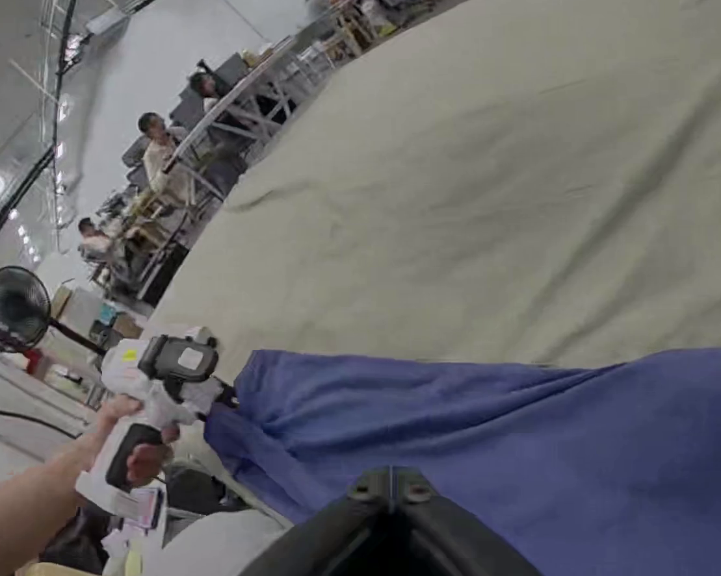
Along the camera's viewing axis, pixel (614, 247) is 0.2 metres out.
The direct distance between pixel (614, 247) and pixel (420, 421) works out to 0.2 metres.
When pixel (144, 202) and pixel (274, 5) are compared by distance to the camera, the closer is pixel (144, 202).
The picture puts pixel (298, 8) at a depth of 6.4 metres.
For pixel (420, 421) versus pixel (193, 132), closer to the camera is pixel (420, 421).
